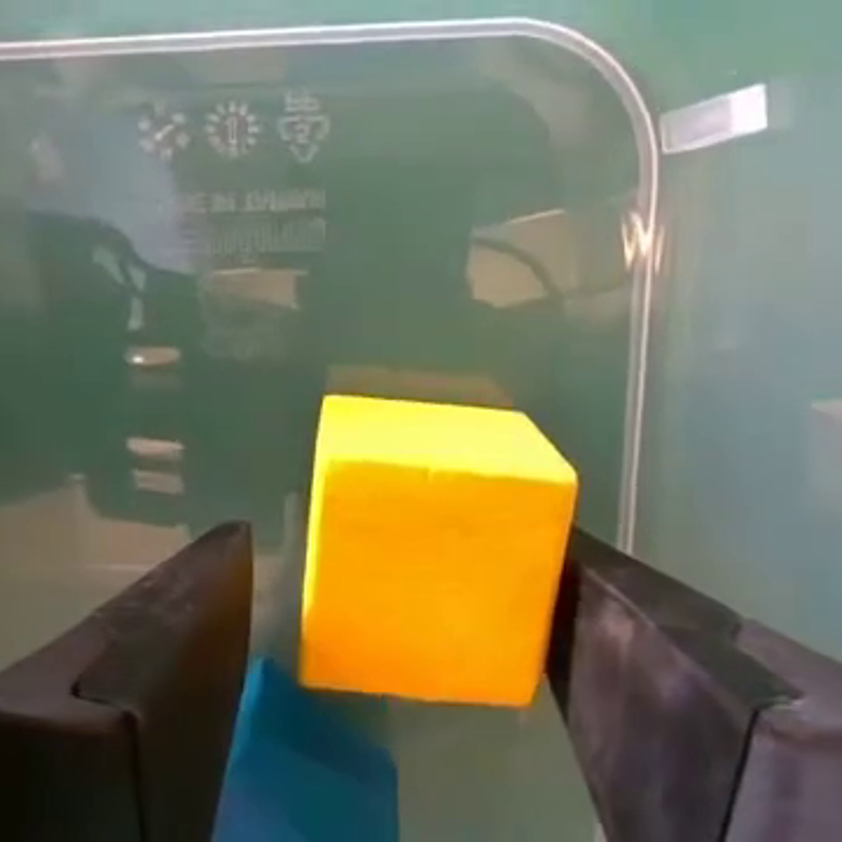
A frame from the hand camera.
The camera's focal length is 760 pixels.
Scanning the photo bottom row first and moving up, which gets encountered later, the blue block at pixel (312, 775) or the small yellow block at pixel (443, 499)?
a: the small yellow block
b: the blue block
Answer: a: the small yellow block
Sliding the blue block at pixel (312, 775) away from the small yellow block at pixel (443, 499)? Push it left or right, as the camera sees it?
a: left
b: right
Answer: a: left
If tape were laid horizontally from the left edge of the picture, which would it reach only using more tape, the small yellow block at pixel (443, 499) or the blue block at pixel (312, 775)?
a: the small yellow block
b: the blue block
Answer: a: the small yellow block
